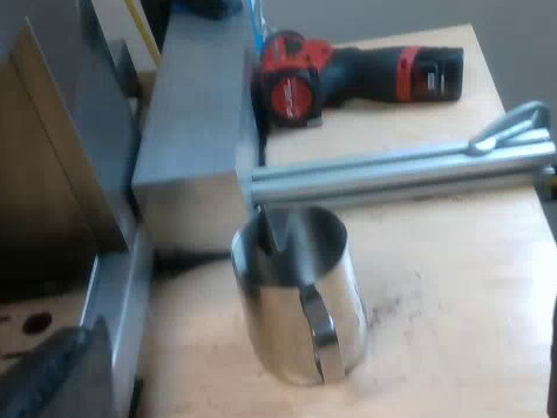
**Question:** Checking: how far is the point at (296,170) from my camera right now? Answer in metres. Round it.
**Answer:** I'd estimate 0.58 metres.

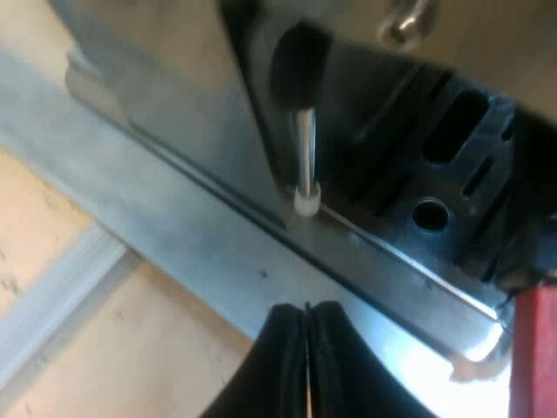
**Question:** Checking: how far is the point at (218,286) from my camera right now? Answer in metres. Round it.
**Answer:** I'd estimate 0.27 metres.

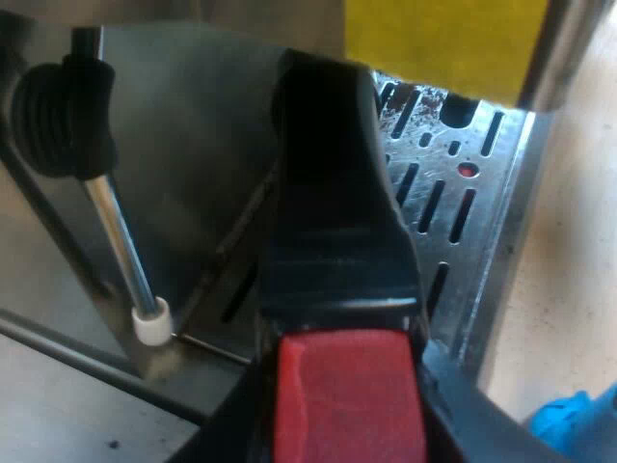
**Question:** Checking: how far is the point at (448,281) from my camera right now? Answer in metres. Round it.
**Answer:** I'd estimate 0.26 metres.

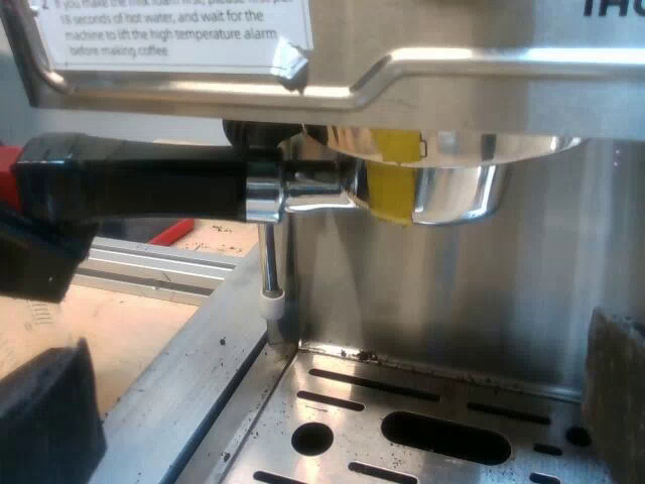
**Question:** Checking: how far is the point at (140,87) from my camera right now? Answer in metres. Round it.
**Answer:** I'd estimate 0.15 metres.

